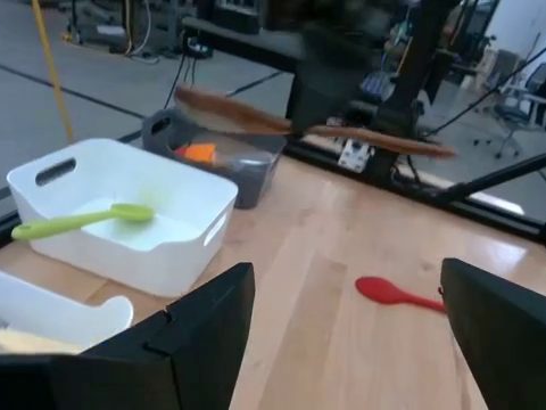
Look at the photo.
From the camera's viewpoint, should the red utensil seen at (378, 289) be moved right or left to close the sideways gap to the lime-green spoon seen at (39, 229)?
left
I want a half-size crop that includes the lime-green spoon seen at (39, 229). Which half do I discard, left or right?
right
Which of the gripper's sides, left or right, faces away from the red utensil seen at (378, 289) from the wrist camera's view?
left
